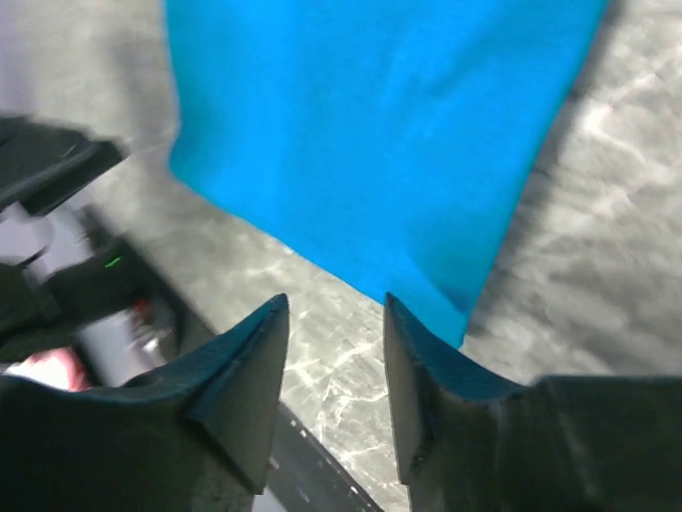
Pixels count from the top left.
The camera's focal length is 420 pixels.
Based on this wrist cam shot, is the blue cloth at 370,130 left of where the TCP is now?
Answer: No
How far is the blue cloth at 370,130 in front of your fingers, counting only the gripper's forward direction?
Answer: 6.2 centimetres more.
